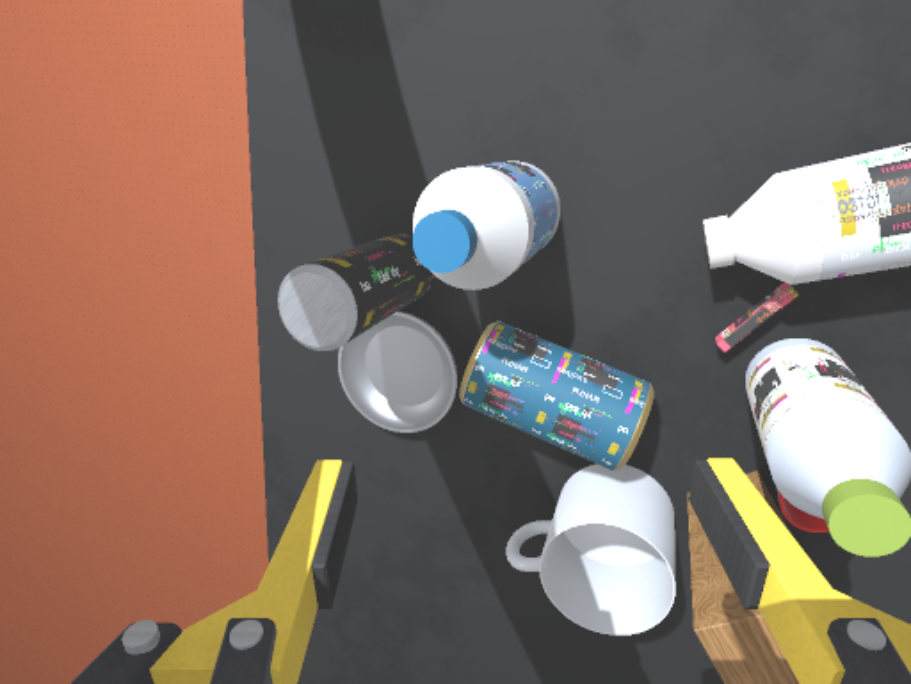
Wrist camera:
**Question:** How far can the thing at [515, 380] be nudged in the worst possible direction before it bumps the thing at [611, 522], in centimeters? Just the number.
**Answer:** 1.7

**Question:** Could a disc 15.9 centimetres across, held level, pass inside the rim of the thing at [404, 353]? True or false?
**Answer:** False.

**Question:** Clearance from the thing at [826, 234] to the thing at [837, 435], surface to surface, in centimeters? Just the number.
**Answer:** 4.5

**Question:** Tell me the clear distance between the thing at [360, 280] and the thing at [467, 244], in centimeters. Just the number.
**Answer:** 3.7

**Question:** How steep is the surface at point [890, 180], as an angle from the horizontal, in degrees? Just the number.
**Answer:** 35

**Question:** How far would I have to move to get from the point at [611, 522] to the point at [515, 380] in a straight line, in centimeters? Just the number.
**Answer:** 11.1

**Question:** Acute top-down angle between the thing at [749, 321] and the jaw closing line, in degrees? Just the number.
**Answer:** 48

